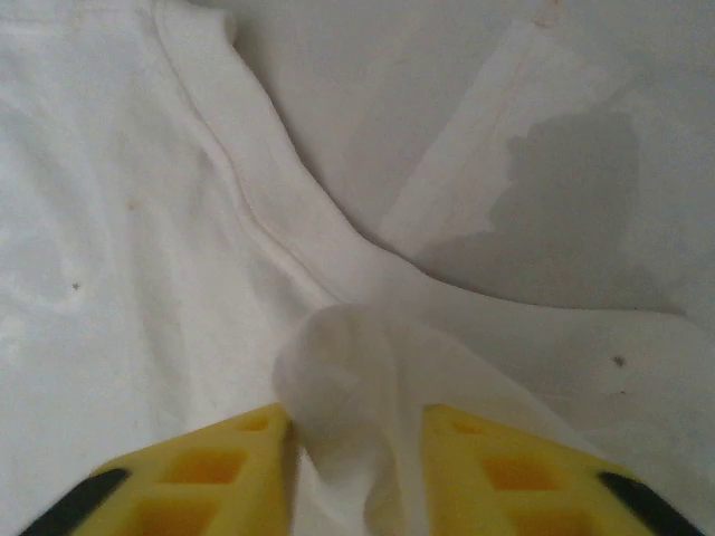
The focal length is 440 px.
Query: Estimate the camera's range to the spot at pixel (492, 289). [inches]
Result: 4.7 inches.
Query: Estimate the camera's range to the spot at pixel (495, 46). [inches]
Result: 4.2 inches.
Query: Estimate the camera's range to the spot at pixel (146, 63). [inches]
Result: 5.9 inches.
